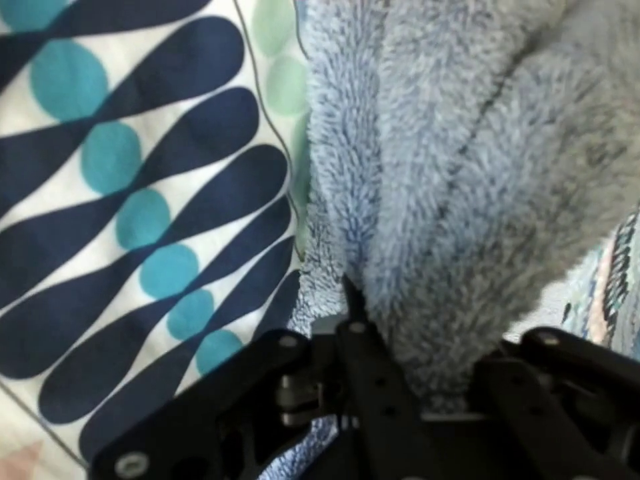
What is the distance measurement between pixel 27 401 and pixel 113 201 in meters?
0.05

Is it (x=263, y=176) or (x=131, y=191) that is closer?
(x=131, y=191)

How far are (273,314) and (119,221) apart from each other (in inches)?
2.83

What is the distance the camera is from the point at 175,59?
4.64 inches

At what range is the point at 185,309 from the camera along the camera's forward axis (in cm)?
14.5

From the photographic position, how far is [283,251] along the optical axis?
169mm

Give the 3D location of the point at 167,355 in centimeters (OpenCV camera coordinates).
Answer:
(-4.6, 3.5, 14.5)

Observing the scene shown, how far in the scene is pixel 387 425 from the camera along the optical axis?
85 millimetres

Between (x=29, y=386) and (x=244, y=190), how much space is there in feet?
0.25

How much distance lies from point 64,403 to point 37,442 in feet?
0.04

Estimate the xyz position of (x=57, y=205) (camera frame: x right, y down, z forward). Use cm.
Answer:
(-5.9, -0.8, 10.7)

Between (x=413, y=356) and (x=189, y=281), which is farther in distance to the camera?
(x=189, y=281)

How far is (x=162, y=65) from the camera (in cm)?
11.6

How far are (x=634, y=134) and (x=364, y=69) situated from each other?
6.4cm

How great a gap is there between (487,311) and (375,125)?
54 millimetres

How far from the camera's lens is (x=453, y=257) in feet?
0.37

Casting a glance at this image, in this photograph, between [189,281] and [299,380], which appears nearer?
[299,380]

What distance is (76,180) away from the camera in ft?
0.35

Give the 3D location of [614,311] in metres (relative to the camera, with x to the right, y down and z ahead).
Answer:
(0.470, 0.114, 0.806)

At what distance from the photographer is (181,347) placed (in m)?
0.15

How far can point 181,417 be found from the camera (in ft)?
0.30
